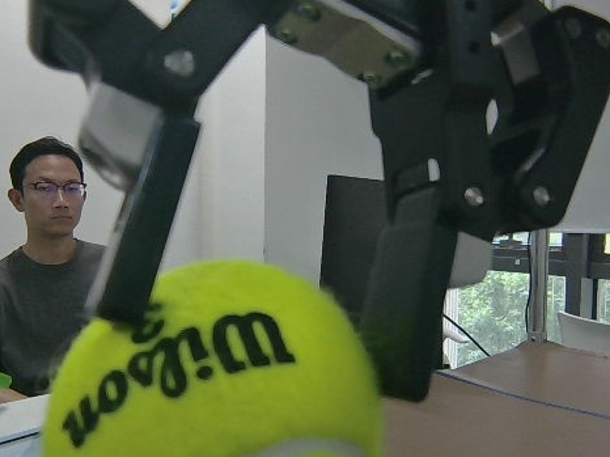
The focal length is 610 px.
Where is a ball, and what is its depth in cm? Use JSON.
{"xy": [212, 431], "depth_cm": 9.3}
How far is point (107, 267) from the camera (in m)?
0.10
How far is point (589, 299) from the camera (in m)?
2.62
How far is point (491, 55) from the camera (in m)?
0.13
